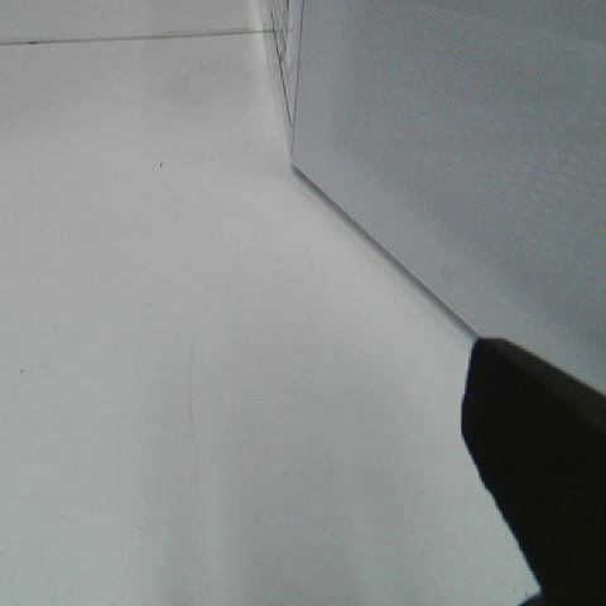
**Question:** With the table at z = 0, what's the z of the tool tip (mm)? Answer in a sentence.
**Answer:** I'd estimate 249 mm.

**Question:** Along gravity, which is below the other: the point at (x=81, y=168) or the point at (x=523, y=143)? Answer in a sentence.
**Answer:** The point at (x=81, y=168) is lower.

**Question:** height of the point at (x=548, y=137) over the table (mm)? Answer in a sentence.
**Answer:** Its height is 164 mm.

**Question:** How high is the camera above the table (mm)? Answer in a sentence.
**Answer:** The camera is at 362 mm.

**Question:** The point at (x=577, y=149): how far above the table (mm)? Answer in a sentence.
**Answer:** Its height is 166 mm.

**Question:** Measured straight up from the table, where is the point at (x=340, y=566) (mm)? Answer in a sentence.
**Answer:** Its height is 0 mm.

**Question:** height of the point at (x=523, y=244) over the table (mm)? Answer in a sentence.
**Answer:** It's 98 mm up.

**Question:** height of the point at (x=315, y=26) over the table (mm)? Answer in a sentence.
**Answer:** It's 141 mm up.

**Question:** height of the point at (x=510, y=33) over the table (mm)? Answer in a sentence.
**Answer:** Its height is 201 mm.

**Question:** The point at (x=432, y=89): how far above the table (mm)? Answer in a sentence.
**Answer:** It's 150 mm up.

